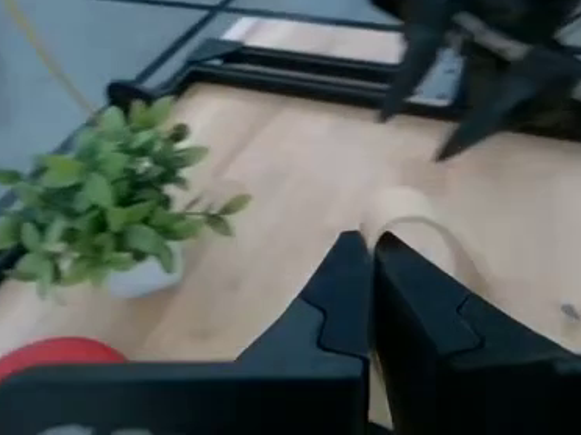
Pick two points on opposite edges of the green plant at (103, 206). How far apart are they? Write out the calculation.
Physical size ~ 13.7 cm
Edge pixels: (23, 248), (205, 155)
Size in pixels = sqrt((205 - 23)**2 + (248 - 155)**2) = 204 px
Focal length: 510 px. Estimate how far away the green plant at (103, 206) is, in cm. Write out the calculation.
Depth = focal length * physical size / size in pixels = 510 * 13.7 / 204 = 34.2 cm
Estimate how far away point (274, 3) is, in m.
2.792
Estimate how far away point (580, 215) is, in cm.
44.9
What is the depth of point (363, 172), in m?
0.515
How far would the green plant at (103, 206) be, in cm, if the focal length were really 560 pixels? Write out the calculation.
Depth = focal length * physical size / size in pixels = 560 * 13.7 / 204 = 37.6 cm
